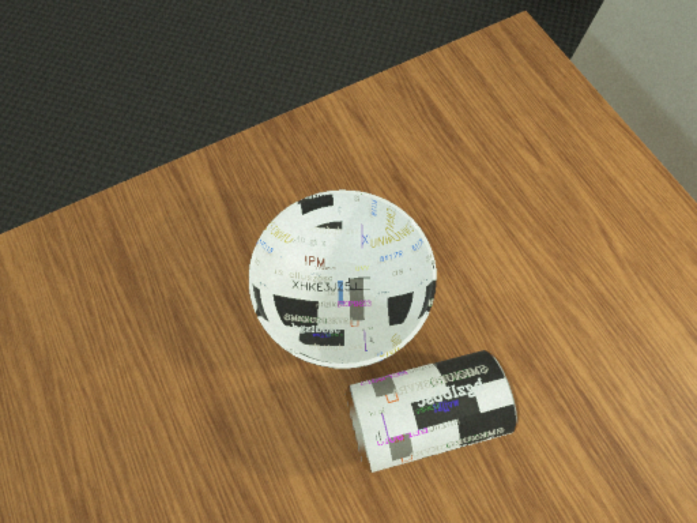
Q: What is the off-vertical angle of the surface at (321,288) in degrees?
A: 90 deg
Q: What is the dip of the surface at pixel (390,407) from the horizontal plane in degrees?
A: 12 deg
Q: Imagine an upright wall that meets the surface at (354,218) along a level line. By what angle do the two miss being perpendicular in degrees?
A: 52 deg
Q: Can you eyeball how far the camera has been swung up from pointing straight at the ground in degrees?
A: 21 deg
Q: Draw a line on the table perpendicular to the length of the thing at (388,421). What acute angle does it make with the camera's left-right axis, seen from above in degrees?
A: 76 deg
